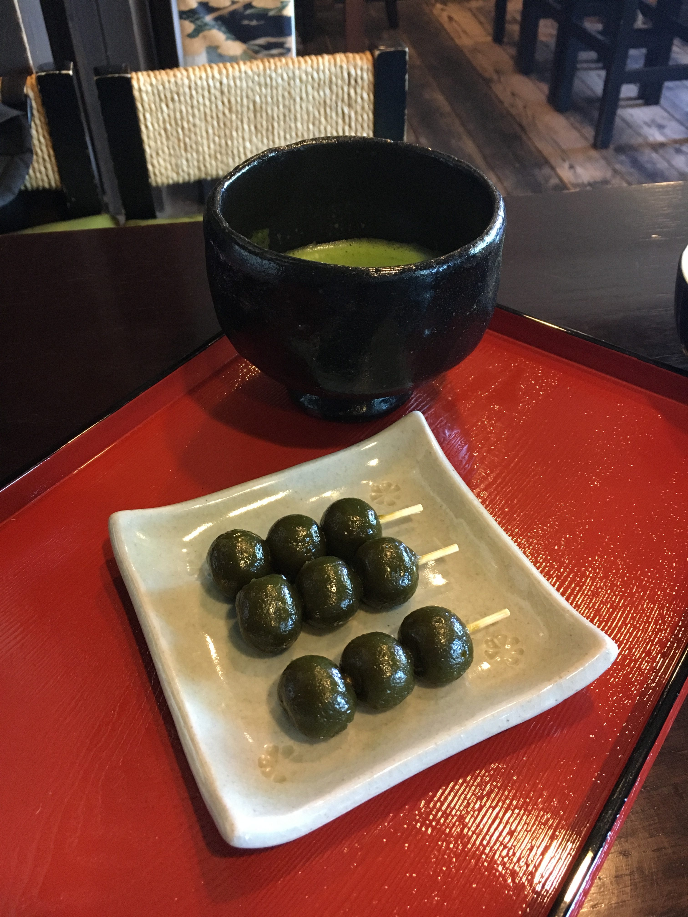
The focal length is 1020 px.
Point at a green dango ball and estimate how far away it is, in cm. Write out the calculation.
Location: (317, 697)
Edge pixels: (293, 659), (338, 732)
Apparent size = sqrt((338 - 293)**2 + (732 - 659)**2) = 86 px
True size ~ 2.8 cm
Depth = focal length * true size / apparent size = 1020 * 2.8 / 86 = 33.2 cm
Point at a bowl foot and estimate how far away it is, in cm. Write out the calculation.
Location: (348, 406)
Edge pixels: (293, 400), (406, 401)
Apparent size = sqrt((406 - 293)**2 + (401 - 400)**2) = 113 px
True size ~ 4.9 cm
Depth = focal length * true size / apparent size = 1020 * 4.9 / 113 = 44.2 cm
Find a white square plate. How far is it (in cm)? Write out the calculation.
Location: (242, 680)
Edge pixels: (158, 673), (561, 600)
Apparent size = sqrt((561 - 158)**2 + (673 - 600)**2) = 410 px
True size ~ 14.2 cm
Depth = focal length * true size / apparent size = 1020 * 14.2 / 410 = 35.3 cm
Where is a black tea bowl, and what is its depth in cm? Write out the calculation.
Location: (341, 304)
Edge pixels: (209, 274), (501, 260)
Apparent size = sqrt((501 - 209)**2 + (274 - 260)**2) = 292 px
True size ~ 11.4 cm
Depth = focal length * true size / apparent size = 1020 * 11.4 / 292 = 39.8 cm
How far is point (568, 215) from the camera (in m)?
0.590
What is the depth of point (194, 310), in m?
0.515
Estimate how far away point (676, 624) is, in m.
0.368
